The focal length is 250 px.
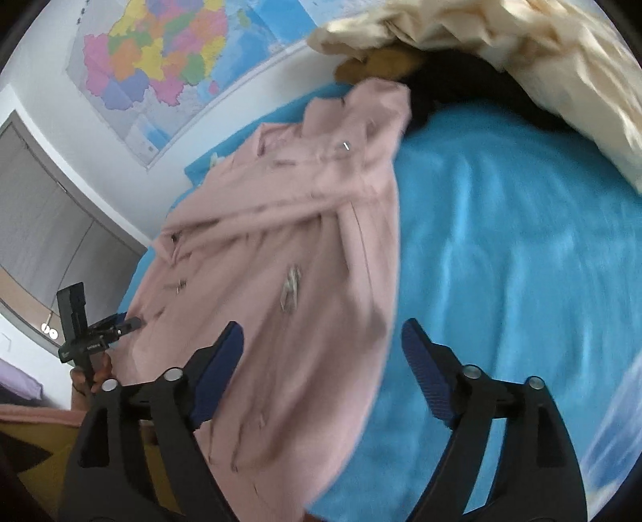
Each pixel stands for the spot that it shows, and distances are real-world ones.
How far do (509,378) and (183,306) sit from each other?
0.30 meters

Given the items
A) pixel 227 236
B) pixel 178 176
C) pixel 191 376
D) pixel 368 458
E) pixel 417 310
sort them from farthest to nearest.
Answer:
pixel 178 176, pixel 227 236, pixel 417 310, pixel 368 458, pixel 191 376

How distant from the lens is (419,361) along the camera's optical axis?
0.09 metres

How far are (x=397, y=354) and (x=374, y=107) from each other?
0.806ft

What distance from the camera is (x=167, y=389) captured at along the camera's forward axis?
6.0 centimetres

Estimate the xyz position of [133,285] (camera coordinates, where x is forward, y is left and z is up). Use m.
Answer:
(0.447, 0.421, -0.055)

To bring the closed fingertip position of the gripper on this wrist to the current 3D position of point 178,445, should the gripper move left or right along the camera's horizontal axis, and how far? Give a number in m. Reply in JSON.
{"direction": "left", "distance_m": 0.036}

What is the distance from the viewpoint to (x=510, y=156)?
0.509 ft

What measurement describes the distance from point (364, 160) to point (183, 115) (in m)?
0.59

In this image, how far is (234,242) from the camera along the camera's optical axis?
27.2 cm

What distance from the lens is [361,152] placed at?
8.07 inches

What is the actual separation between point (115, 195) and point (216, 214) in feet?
3.88

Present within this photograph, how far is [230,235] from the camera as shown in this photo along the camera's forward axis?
271mm

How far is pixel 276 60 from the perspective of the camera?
1.194 ft

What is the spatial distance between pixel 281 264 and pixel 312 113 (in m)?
0.29

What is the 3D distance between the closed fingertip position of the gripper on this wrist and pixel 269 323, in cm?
6.9

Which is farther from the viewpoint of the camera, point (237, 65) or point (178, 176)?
point (178, 176)

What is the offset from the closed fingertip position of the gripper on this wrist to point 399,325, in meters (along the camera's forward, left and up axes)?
(0.011, -0.047, -0.002)

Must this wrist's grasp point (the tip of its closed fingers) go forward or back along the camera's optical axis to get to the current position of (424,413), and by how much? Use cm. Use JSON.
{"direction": "back", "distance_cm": 2.5}

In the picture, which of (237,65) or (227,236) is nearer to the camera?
(227,236)

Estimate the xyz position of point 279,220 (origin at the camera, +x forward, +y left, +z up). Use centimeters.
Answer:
(23.1, 3.7, 3.9)

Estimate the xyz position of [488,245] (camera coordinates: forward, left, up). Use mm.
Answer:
(137, -113, 11)

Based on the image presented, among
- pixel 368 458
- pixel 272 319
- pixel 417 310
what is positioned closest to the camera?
pixel 368 458

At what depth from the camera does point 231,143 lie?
1.850 ft

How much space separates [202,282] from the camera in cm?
25.8

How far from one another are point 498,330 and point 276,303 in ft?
0.52

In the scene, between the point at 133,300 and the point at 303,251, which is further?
the point at 133,300
